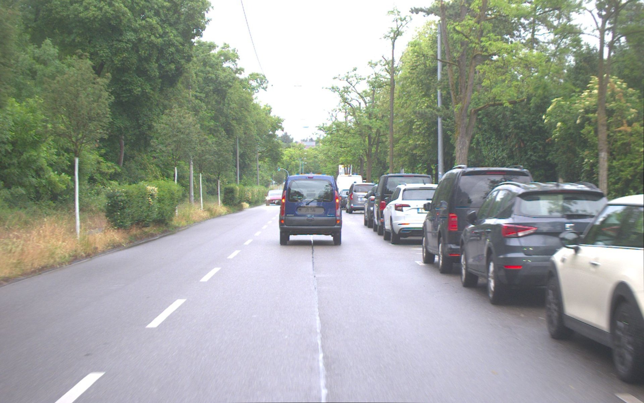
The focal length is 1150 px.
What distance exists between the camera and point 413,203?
29.8 meters

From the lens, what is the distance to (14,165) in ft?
159

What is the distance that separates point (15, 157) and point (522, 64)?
20062 mm

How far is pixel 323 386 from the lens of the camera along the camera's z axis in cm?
866

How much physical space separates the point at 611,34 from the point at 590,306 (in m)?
11.7

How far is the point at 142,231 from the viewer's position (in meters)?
35.5

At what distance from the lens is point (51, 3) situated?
64643 mm

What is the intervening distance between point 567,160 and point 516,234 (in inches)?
889

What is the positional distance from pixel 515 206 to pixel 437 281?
13.0ft

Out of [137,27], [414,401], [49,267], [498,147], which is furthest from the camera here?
[137,27]

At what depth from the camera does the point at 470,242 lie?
1710cm

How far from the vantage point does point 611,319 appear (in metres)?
9.39

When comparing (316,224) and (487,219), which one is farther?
(316,224)

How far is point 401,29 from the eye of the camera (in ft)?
242

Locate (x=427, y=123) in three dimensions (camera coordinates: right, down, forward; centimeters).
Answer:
(661, -448, 7054)

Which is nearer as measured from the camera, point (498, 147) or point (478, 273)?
point (478, 273)

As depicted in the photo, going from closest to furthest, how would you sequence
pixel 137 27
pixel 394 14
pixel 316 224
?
pixel 316 224
pixel 137 27
pixel 394 14

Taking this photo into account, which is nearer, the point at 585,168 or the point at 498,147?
the point at 585,168

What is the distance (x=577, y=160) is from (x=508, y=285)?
22408 millimetres

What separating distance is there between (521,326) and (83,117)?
17686mm

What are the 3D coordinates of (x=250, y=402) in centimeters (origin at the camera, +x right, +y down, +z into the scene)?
(-48, 142, 800)

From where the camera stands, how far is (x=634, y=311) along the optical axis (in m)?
8.73

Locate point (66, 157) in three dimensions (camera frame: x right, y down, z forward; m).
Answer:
(-10.65, -1.66, 48.31)
